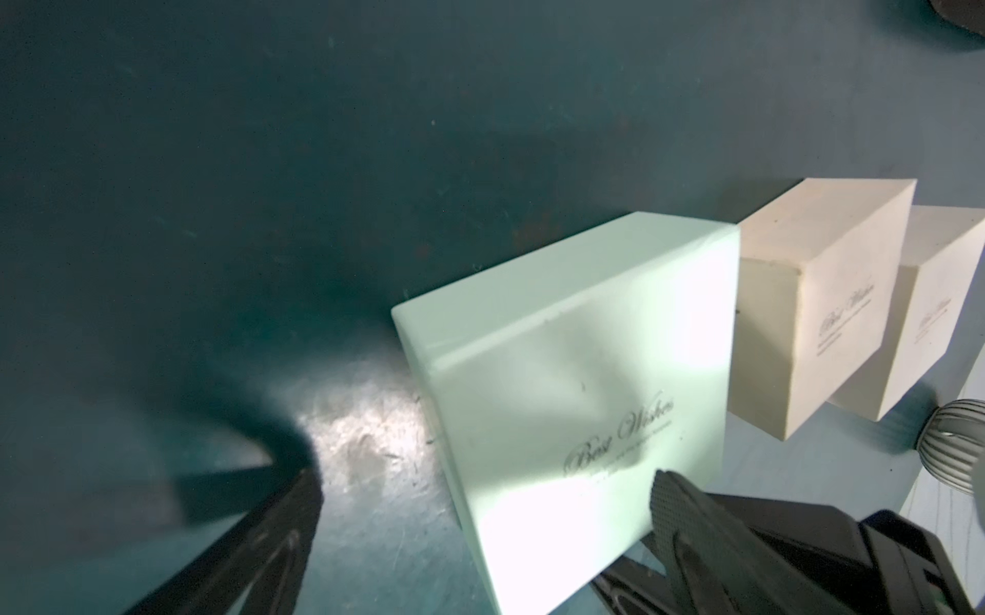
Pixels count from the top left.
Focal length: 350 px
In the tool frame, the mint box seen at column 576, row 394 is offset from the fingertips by 0.8 in to the right, 1.3 in up and 0.0 in forward.
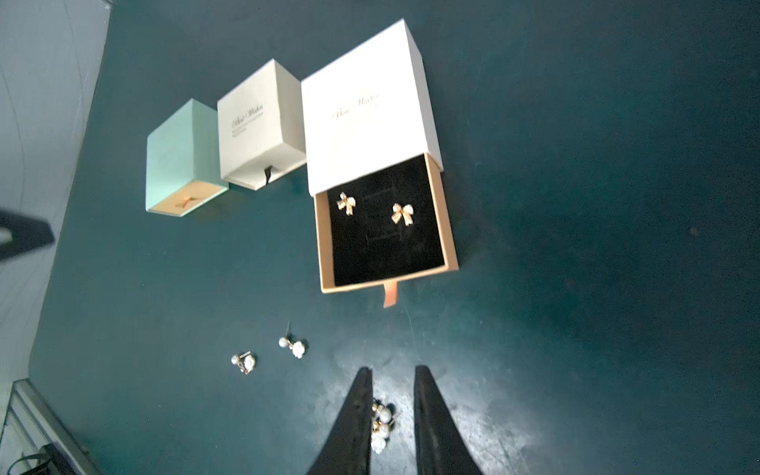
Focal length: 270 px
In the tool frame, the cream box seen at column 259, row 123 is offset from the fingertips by 4.5 in to the left, 2.6 in up and 7.5 in forward.
